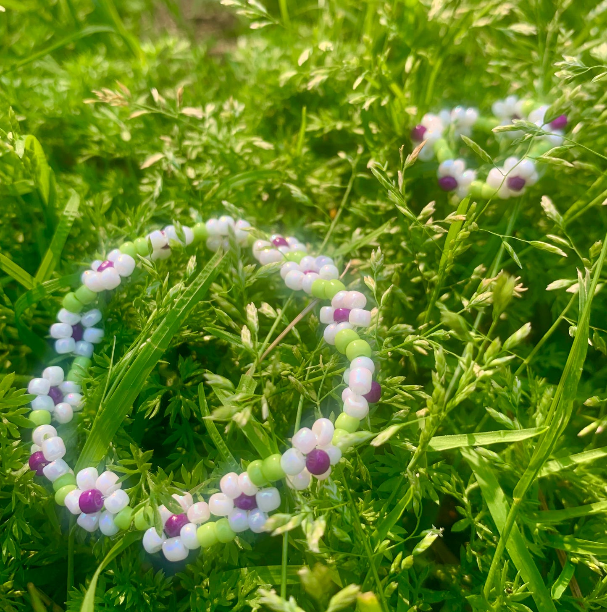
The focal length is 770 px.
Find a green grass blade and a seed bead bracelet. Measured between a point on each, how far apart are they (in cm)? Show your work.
Green grass blade: at (144, 367), depth ≈ 12.9 cm
Seed bead bracelet: at (236, 487), depth ≈ 12.3 cm
Offset across the image ≈ 2.5 cm
Depth offset = 12.9 − 12.3 = 0.6 cm
Total distance = √(offset across the image² + depth offset²) = √(2.5² + 0.6²) = 2.6 cm
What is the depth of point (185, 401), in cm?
13.5
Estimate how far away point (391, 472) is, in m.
0.13
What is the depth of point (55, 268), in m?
0.15
